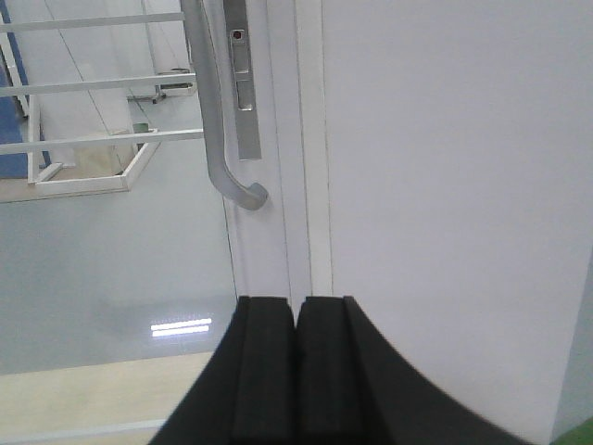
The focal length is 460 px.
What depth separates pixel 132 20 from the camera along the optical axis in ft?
1.69

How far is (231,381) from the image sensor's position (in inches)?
3.23

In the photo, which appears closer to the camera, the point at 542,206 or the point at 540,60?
the point at 540,60

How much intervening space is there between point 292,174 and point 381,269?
0.673 ft

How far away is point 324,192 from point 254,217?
10.2cm

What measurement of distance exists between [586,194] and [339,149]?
1.175 ft

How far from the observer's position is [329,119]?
1.930 ft

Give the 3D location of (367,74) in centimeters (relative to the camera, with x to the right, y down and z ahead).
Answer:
(8.9, -16.9, 57.2)

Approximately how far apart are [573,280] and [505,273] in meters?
0.11

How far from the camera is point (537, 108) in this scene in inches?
23.60

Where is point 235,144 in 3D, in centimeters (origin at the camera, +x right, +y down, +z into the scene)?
(-7.6, -8.4, 58.1)

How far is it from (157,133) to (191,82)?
0.08 metres

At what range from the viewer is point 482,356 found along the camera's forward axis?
75.9 cm

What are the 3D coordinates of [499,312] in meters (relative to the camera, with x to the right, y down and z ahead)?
(0.321, 0.161, 0.728)

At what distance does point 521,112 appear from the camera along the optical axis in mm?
602

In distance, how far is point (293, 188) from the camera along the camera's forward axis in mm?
614

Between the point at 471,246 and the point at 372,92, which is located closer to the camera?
the point at 372,92

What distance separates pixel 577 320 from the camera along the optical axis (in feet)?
2.44

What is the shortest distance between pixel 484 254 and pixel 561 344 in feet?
0.76

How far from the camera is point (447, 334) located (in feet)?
2.42
